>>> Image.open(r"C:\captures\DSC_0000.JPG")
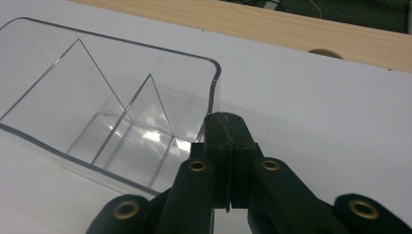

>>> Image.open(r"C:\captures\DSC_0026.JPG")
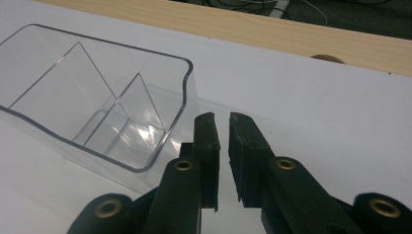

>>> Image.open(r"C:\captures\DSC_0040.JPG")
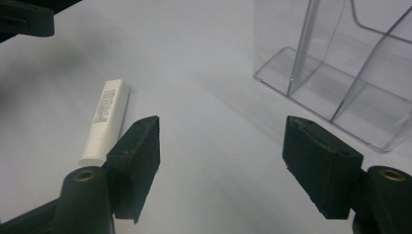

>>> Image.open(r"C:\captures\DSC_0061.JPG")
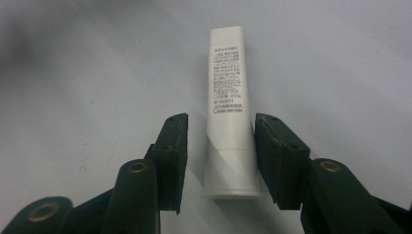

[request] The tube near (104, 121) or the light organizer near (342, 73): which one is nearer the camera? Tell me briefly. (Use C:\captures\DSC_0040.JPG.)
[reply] Going with the light organizer.
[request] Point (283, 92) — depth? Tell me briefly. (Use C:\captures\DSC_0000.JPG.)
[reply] Roughly 21.8 cm.
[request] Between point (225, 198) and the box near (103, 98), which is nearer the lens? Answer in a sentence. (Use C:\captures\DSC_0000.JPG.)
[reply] Point (225, 198) is nearer.
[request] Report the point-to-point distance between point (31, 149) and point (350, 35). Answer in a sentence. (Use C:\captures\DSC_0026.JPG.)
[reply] The distance is about 40.7 cm.
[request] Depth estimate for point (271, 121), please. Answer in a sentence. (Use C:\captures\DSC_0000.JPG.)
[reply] The camera is 20.2 cm from point (271, 121).
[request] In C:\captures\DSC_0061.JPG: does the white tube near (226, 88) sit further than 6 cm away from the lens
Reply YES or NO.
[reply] YES.
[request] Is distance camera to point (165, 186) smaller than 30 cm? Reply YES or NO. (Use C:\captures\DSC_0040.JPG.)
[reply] YES.
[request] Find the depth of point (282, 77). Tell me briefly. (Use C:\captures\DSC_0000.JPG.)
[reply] 22.8 cm.
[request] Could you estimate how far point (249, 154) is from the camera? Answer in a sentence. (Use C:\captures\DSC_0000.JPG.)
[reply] That's 7.9 cm.
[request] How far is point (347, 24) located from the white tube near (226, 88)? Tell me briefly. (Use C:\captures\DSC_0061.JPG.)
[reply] ~9.1 cm
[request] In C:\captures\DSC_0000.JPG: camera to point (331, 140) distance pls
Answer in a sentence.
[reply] Point (331, 140) sits about 18.9 cm away.
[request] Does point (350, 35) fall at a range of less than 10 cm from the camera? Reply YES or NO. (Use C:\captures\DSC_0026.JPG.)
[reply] NO.
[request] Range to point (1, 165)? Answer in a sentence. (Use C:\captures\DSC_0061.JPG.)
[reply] That's 13.6 cm.
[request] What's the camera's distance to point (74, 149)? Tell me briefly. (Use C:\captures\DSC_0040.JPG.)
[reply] Approximately 20.6 cm.
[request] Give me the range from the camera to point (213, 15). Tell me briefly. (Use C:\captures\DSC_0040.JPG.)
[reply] Estimated at 29.3 cm.
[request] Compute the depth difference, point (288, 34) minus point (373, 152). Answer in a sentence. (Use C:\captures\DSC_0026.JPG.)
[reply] Point (288, 34) is 12.8 cm farther back.
